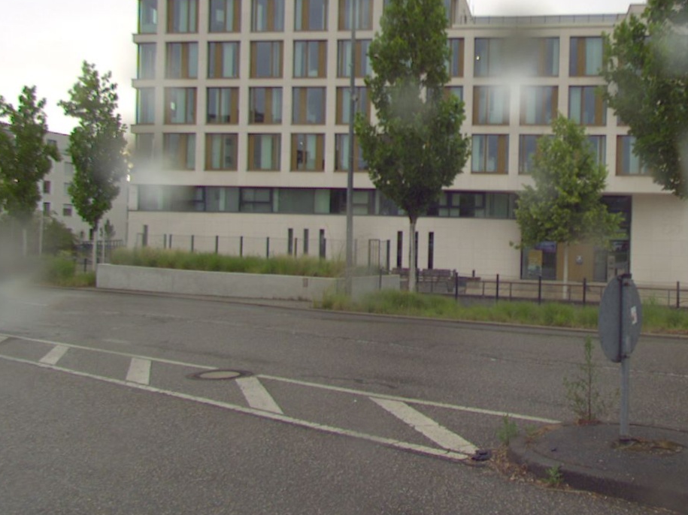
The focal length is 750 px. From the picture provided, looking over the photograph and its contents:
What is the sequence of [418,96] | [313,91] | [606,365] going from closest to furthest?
[606,365] → [418,96] → [313,91]

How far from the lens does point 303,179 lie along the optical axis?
5393 centimetres

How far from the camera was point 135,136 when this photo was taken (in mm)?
57410

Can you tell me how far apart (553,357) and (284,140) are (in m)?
45.7

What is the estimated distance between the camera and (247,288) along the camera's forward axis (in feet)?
69.2

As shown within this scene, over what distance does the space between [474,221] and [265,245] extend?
15.0 meters

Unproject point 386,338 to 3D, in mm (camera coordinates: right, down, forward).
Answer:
(722, 1331, 12662)

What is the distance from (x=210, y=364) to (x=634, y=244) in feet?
149

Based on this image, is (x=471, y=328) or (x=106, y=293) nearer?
(x=471, y=328)

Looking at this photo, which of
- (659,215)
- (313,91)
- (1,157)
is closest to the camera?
(1,157)

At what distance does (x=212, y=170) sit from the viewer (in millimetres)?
56273

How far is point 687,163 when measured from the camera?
14259 millimetres

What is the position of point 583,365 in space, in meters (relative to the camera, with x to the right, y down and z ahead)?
(3.15, 1.38, 9.57)

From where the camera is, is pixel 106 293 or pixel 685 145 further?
pixel 106 293

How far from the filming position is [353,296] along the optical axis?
19956 mm

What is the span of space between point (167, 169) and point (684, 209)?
37006 millimetres

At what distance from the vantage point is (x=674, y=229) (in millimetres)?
48635

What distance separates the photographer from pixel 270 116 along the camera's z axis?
54.8 meters

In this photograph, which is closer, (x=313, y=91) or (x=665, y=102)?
(x=665, y=102)

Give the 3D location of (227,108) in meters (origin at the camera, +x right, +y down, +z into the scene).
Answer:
(-8.37, -10.67, 56.12)

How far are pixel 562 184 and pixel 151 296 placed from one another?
14634 millimetres

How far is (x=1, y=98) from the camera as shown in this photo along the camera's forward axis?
30.1 meters

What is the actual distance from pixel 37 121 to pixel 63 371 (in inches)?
953
